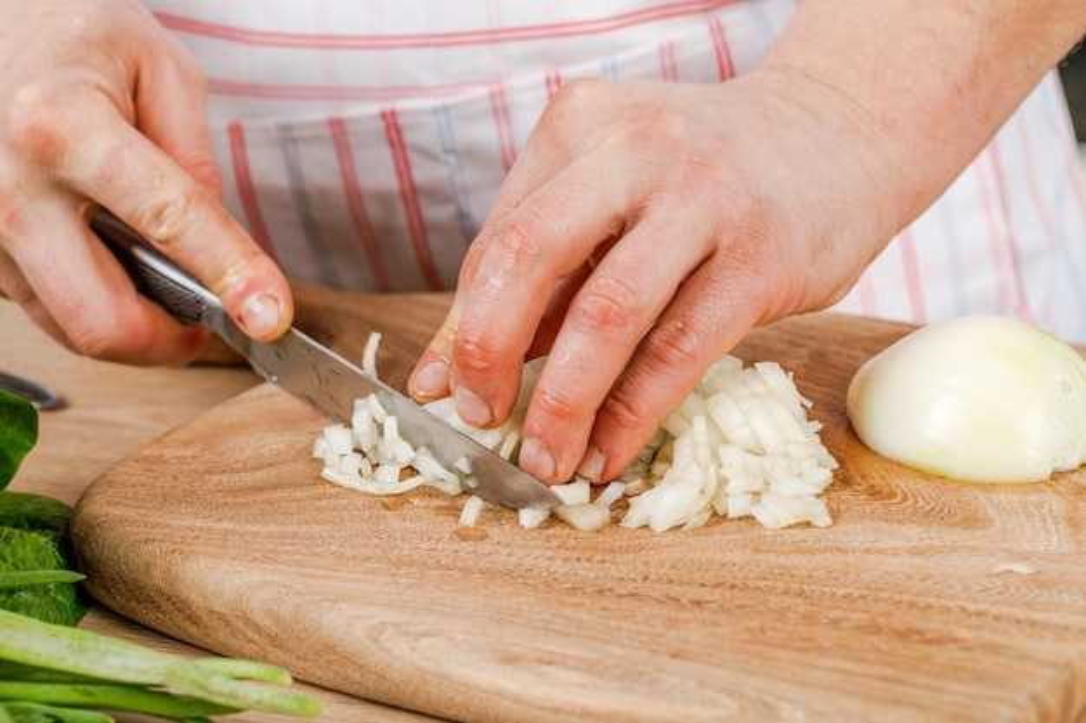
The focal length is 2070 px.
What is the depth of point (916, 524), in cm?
53.8
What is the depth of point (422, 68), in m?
0.70
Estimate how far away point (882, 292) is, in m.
0.74
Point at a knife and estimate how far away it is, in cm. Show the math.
Location: (320, 373)
Opposite edges: (91, 227), (556, 505)
Size in pixels = √((556 − 91)² + (505 − 227)²) = 542 px
True size ≈ 15.5 cm
Depth = focal length × true size ÷ size in pixels = 2070 × 15.5 ÷ 542 = 59.2 cm
